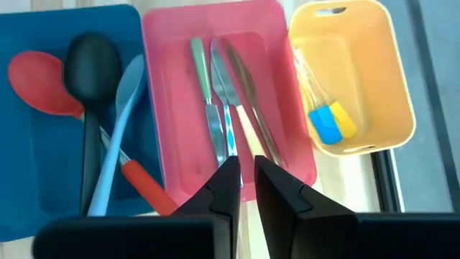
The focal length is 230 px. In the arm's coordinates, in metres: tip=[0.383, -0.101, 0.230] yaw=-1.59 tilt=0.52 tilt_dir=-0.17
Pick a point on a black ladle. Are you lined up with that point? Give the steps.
Black ladle: at (91, 70)
Where the gripper would land: (222, 164)
Error right in the image ≈ -0.176 m
Error up in the image ≈ 0.122 m
Image right, in the arm's axes = (cos(yaw), sin(yaw)) = (cos(-1.59), sin(-1.59)) = (-0.019, -1.000)
Image up, in the arm's axes = (-sin(yaw), cos(yaw)) = (1.000, -0.019)
Move = error right × image right + error up × image up = -0.176 × (-0.019, -1.000) + 0.122 × (1.000, -0.019) = (0.125, 0.174) m
New position = tip + move = (0.383, -0.101) + (0.125, 0.174) = (0.508, 0.073) m
Length of the move = √(0.125² + 0.174²) = 0.214 m
Lined up (within 0.02 m)? 0.214 ≥ 0.02, so no
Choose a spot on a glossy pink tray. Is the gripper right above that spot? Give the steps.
Glossy pink tray: at (248, 21)
Where the gripper would land: (222, 164)
Error right in the image ≈ 0.035 m
Error up in the image ≈ 0.208 m
Image right, in the arm's axes = (cos(yaw), sin(yaw)) = (cos(-1.59), sin(-1.59)) = (-0.019, -1.000)
Image up, in the arm's axes = (-sin(yaw), cos(yaw)) = (1.000, -0.019)
Move = error right × image right + error up × image up = 0.035 × (-0.019, -1.000) + 0.208 × (1.000, -0.019) = (0.207, -0.039) m
New position = tip + move = (0.383, -0.101) + (0.207, -0.039) = (0.590, -0.140) m
Length of the move = √(0.207² + (-0.039)²) = 0.211 m
Lined up (within 0.02 m)? 0.211 ≥ 0.02, so no
